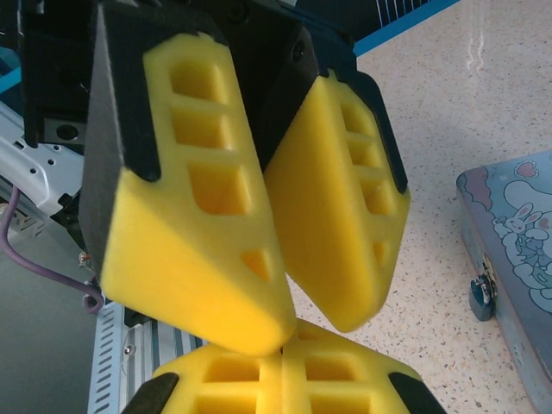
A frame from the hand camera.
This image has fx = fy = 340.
1. Which lies at the greater depth: the point at column 294, row 371 or the tiny bluish padlock at column 479, row 293?
The tiny bluish padlock at column 479, row 293.
2. Is the pale blue tin at column 517, row 233 less than 5.9 inches from the camera?
No.
3. what depth is the point at column 373, row 356 at
Give it in inches. Round it.
About 3 inches.
